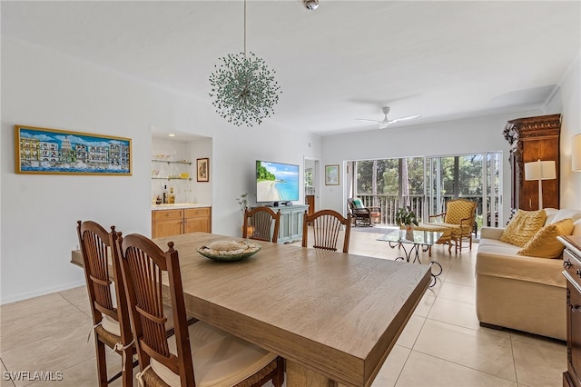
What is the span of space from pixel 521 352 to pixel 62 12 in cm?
454

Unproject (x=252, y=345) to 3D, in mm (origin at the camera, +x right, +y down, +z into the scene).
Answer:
(-167, 675, 1227)

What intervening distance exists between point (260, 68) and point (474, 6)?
2203mm

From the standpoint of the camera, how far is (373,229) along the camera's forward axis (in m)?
7.96

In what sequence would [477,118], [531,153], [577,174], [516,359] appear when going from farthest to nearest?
[477,118], [531,153], [577,174], [516,359]

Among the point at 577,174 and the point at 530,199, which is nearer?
the point at 577,174

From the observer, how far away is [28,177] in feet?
9.64

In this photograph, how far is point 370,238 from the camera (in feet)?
21.2

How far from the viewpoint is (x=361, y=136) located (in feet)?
24.6

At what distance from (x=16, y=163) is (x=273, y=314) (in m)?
3.43

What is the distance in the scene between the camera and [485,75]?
12.2ft

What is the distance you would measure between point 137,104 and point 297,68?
226 cm

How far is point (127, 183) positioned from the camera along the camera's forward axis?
3.73m

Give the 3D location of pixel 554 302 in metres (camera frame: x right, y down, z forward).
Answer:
(1.97, 0.82, 2.07)

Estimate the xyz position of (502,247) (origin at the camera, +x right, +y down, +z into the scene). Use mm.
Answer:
(2302, 587, 3002)

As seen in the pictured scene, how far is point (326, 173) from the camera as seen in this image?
8.20m

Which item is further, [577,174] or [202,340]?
[577,174]

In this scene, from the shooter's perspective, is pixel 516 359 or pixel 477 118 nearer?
pixel 516 359

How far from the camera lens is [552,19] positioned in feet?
8.17

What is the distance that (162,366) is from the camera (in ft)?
3.58

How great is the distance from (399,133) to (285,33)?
5062mm

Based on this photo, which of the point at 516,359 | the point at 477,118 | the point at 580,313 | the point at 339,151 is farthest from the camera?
the point at 339,151

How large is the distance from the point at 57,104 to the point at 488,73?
530 cm
